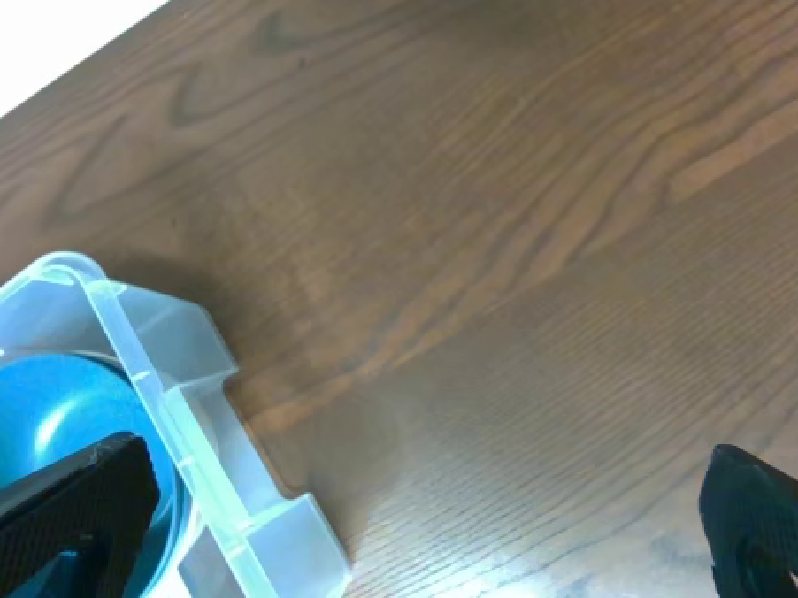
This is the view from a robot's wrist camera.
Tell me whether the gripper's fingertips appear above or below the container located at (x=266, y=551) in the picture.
Above.
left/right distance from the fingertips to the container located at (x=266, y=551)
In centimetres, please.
8.5 cm left.
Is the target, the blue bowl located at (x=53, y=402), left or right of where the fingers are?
Left.
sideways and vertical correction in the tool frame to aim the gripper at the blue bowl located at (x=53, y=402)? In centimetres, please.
25.3 cm left; 16.9 cm down.
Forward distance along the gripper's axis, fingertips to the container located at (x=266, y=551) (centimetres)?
15.0 cm.
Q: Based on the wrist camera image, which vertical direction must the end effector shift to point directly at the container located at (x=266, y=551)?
Down.
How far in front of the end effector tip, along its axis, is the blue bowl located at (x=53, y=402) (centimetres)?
24.6 cm.
